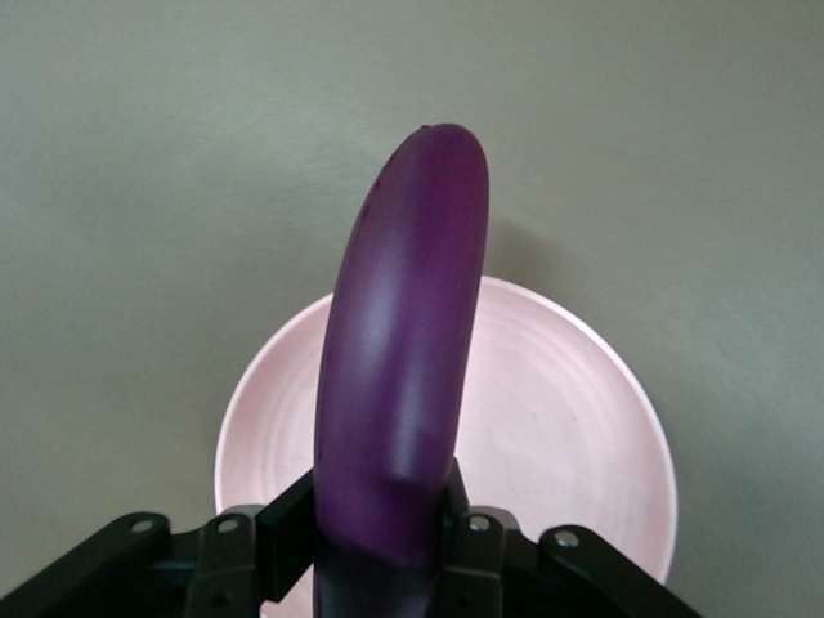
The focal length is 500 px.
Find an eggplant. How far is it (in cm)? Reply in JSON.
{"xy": [402, 316], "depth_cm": 11.2}
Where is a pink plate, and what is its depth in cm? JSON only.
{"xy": [561, 443], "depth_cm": 22.5}
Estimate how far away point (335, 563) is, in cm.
11.9
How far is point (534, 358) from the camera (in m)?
0.221
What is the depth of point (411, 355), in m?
0.112
